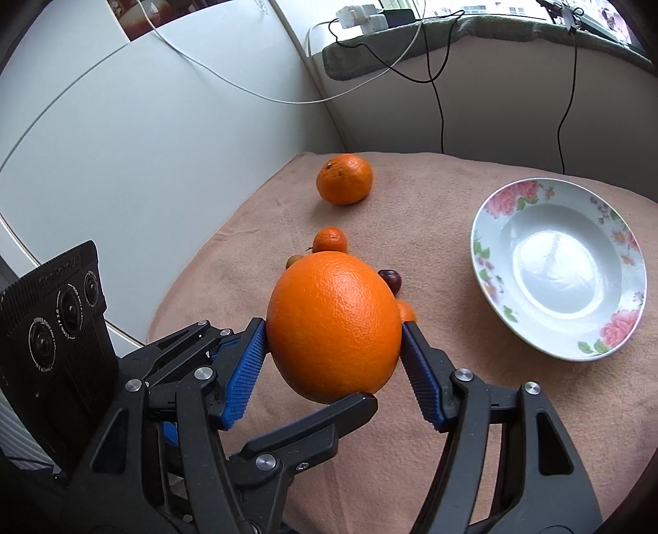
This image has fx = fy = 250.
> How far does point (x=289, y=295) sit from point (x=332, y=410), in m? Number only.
0.049
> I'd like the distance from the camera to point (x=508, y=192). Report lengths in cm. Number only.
18.9
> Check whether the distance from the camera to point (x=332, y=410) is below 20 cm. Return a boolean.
true
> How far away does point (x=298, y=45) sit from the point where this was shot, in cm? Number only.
40.1
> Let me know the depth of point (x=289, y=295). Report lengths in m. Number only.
0.102
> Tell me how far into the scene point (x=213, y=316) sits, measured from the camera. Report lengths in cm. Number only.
28.6
